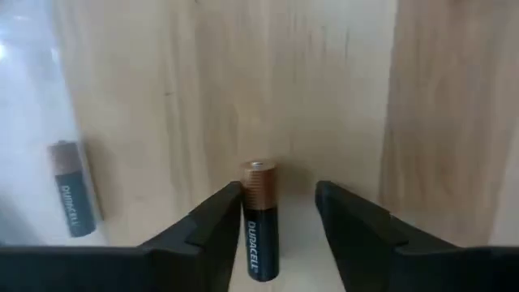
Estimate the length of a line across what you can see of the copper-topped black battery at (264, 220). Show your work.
True size ≈ 1.2 cm
Edges: (245, 222), (278, 220)
Size in the image = √((278 - 245)² + (222 - 220)²) = 33 px
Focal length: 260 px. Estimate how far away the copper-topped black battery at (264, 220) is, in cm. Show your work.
Distance from the camera = focal length · true size / size in the image = 260 · 1.2 / 33 = 9.5 cm
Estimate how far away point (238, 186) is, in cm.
9.8
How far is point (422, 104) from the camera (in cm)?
8.9
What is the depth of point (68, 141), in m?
0.112
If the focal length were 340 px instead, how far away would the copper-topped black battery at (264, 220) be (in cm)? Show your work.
Distance from the camera = focal length · true size / size in the image = 340 · 1.2 / 33 = 12.4 cm
